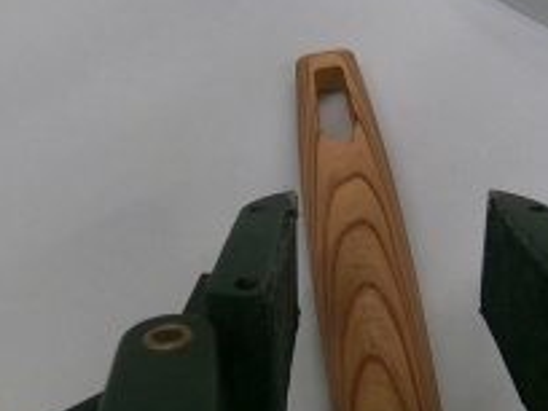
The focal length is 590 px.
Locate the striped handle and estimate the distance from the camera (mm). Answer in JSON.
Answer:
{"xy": [366, 288], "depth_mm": 135}

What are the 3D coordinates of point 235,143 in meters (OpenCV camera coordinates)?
(-0.010, -0.016, 0.156)

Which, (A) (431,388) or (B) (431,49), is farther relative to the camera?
(B) (431,49)

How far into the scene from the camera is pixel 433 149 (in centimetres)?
15.0

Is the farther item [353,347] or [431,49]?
[431,49]

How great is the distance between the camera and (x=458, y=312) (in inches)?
5.40

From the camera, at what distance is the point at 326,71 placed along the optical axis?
0.16 metres

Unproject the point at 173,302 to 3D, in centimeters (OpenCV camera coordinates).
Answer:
(-2.4, 2.4, 14.5)

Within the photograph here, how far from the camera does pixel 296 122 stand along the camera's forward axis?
0.512ft

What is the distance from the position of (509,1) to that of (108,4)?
4.53 inches

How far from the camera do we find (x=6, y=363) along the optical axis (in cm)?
14.4

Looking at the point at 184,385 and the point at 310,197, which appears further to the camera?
the point at 310,197

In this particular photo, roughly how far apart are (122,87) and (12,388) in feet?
0.27

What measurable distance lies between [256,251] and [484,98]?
9.8cm

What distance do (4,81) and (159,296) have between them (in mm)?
77

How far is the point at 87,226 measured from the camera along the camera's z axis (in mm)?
153

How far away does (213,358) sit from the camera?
0.221 ft

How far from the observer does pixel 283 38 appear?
165 mm
